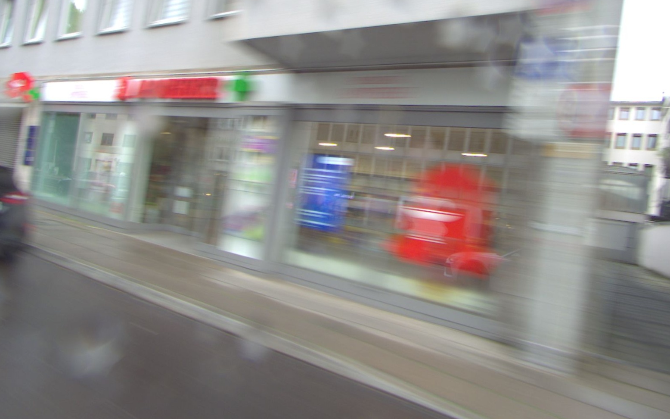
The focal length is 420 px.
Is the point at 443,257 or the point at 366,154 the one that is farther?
the point at 366,154

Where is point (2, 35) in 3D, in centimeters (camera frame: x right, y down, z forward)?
(-1100, -553, 1424)

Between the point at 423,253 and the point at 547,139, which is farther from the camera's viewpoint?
the point at 423,253

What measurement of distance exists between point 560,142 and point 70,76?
1183cm

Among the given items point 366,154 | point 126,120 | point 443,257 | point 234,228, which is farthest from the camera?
point 366,154

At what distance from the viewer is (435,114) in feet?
19.1

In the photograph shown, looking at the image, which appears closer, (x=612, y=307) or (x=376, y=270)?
(x=376, y=270)

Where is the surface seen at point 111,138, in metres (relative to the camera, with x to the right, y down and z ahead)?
(-6.28, -1.91, 12.07)

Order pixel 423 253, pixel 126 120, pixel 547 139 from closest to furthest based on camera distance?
pixel 547 139, pixel 423 253, pixel 126 120

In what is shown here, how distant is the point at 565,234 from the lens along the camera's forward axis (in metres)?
4.47

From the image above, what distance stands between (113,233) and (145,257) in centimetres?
266

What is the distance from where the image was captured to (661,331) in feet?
23.3

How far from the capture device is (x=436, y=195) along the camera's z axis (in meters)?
5.75

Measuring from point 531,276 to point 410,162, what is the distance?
25.3ft

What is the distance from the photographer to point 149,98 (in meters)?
9.26

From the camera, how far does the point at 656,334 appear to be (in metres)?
6.81

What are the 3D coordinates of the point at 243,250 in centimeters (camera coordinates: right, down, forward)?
(-160, 68, 749)

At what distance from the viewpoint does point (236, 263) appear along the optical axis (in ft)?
23.8

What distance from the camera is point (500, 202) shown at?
1136cm

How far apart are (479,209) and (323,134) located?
622cm

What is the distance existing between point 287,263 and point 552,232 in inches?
165

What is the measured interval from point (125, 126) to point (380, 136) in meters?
5.97

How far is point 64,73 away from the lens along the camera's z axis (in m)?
11.5
